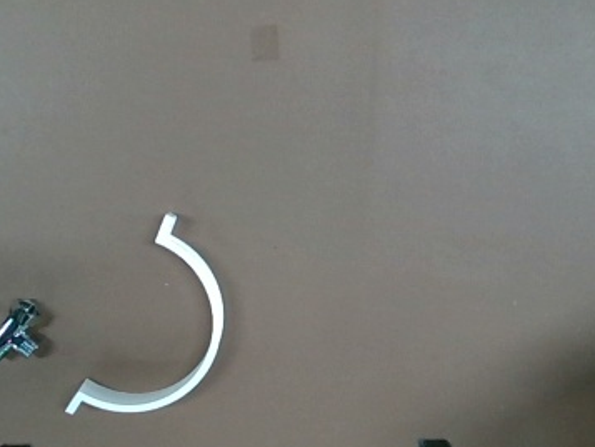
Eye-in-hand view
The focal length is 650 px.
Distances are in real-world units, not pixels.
The Euclidean distance from point column 259, row 42 to point column 280, row 165 measures 11 cm.
Measured from the camera, point column 490, row 0 is 55 cm away.
The photo places point column 280, row 165 at a depth of 56 cm.
The camera is separated from point column 414, row 396 by 58 cm.
The range from the camera to point column 259, row 42 is 54 cm.
The camera depth at point column 224, row 120 is 55 cm.
A straight line from point column 490, row 0 to point column 167, row 422 would be 46 cm long.
